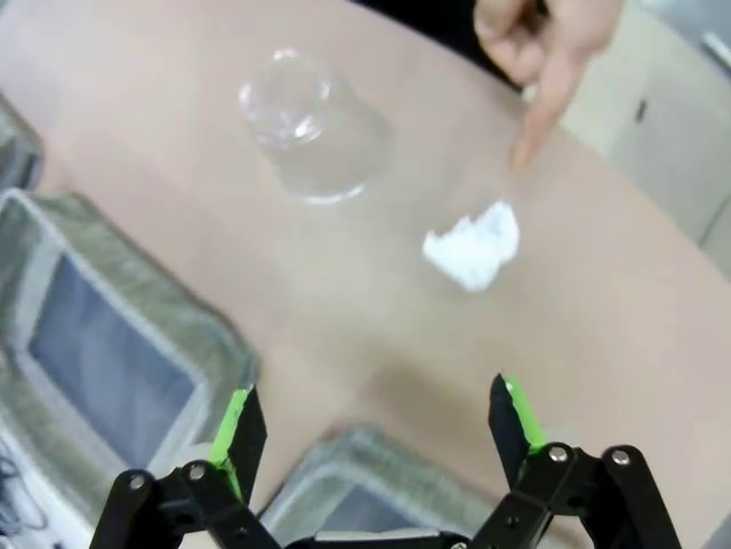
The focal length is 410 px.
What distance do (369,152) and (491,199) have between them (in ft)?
0.321

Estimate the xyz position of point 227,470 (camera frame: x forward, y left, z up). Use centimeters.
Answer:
(9.8, 3.5, -4.8)

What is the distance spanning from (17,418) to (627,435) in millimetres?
574

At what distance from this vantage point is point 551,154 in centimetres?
28.6

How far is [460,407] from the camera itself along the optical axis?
11.79 inches

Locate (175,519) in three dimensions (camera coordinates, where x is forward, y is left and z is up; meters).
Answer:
(0.086, 0.047, -0.059)

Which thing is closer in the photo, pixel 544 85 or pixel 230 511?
pixel 230 511

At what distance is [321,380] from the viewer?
0.315m

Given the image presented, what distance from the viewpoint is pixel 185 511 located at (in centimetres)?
8.5

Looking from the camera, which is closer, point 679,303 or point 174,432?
point 679,303

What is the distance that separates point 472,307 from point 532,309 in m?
0.046

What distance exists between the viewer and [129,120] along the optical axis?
34.0 centimetres

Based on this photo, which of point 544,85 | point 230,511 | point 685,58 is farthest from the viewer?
point 685,58

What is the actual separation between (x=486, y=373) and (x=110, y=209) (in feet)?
1.187

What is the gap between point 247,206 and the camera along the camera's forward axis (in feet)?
1.056

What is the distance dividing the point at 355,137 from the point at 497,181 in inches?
4.41

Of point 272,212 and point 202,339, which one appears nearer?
point 202,339

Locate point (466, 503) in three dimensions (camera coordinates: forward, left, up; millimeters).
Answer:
(274, -76, -162)

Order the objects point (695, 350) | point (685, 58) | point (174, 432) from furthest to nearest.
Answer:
point (685, 58), point (174, 432), point (695, 350)

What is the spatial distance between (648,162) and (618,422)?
115.3 cm

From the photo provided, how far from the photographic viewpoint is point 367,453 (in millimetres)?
279

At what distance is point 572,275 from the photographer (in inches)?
11.25

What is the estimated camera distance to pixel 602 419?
28.3 cm
